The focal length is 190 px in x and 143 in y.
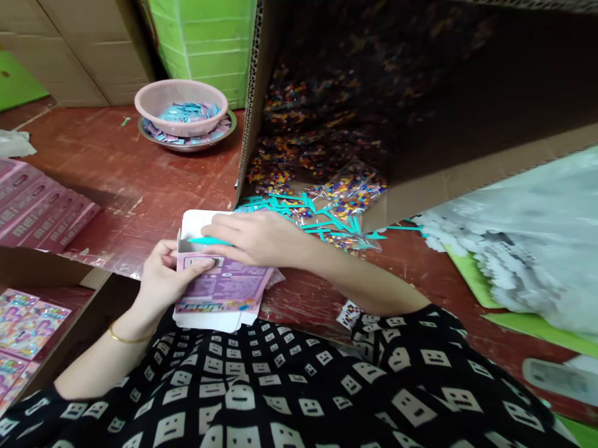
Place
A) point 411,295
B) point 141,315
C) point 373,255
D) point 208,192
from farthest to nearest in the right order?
point 373,255, point 208,192, point 411,295, point 141,315

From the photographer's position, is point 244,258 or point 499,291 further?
point 499,291

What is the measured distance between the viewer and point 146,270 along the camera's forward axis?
0.632 ft

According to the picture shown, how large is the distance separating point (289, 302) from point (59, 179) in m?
0.780

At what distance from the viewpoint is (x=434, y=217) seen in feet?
2.128

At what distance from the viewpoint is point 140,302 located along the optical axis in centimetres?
19.0

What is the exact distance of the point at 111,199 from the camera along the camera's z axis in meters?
0.408

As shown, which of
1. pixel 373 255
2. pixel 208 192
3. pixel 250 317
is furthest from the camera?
pixel 373 255

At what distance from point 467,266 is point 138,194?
34.24 inches

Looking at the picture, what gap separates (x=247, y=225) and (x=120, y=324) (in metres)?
0.226

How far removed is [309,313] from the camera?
452mm

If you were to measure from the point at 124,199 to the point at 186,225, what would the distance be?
403mm

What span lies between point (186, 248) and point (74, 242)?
407mm

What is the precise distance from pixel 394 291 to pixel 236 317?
28.5 cm

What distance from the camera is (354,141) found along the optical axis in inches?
21.69

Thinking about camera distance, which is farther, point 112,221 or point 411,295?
point 112,221

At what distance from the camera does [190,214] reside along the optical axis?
219 millimetres

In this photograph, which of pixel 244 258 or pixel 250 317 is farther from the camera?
pixel 250 317

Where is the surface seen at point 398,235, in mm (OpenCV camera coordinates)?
(247, 40, 637)

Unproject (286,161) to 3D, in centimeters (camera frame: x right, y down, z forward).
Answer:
(-4.1, -25.2, 59.9)

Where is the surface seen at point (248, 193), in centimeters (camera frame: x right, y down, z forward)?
(-13.9, -11.5, 52.1)

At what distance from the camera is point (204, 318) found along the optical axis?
35.0 centimetres

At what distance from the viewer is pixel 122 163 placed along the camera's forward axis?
0.467 meters
